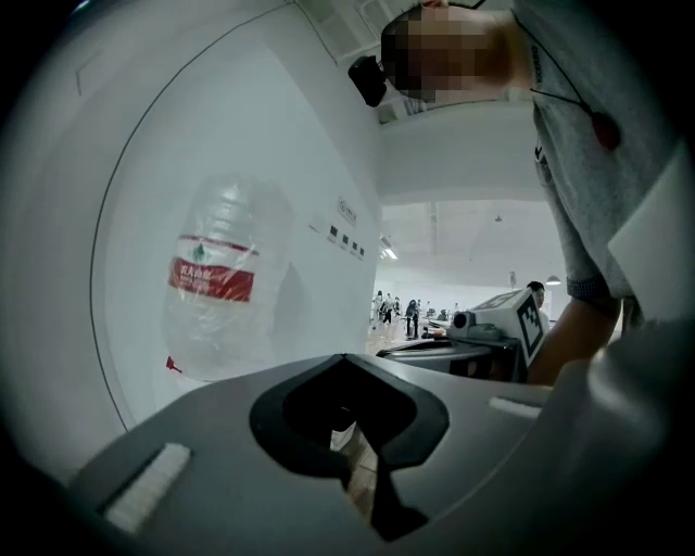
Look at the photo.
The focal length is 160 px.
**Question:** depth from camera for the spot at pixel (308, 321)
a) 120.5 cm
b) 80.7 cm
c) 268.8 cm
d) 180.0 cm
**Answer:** b) 80.7 cm

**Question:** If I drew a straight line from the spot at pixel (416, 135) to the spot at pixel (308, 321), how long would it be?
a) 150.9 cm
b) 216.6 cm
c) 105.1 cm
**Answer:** b) 216.6 cm

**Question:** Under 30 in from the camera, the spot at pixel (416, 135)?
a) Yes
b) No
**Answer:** b) No

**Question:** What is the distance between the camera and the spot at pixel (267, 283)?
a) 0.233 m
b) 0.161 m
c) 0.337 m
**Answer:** c) 0.337 m

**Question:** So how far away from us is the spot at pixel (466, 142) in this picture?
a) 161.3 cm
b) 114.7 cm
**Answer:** b) 114.7 cm

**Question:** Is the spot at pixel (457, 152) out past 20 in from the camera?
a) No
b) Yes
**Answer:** b) Yes

